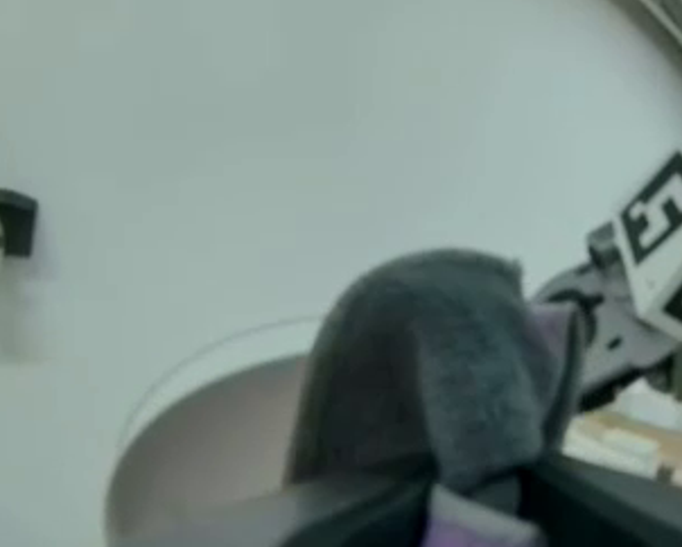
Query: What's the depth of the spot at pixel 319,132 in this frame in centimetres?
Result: Looks like 70.1 cm.
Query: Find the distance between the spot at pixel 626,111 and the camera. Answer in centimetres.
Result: About 100.0 cm.
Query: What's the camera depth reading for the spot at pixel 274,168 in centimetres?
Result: It's roughly 67.9 cm from the lens.
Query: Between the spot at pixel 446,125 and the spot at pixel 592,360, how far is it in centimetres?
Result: ~75.5 cm
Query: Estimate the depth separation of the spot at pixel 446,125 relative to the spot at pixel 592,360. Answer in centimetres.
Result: Close to 62.1 cm.
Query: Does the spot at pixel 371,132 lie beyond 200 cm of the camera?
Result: no
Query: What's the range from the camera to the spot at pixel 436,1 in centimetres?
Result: That's 77.7 cm.
